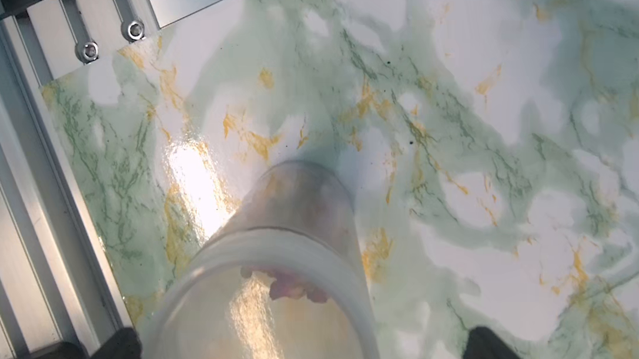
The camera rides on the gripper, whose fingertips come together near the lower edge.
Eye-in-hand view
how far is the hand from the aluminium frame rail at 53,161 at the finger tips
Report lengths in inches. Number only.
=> 7.4
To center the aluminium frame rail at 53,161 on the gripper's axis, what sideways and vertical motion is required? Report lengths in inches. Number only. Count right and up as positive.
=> (-5.3, -1.1)
